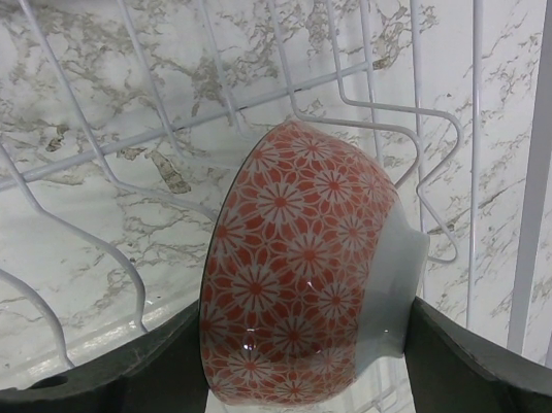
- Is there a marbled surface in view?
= Yes, there is a white marbled surface behind the rack.
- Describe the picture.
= A red bowl with a white floral pattern sits tilted on its side between dark gripper fingers, by a white wire rack on a marbled surface.
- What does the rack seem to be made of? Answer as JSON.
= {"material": "coated metal wire"}
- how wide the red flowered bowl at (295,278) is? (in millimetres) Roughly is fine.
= 67
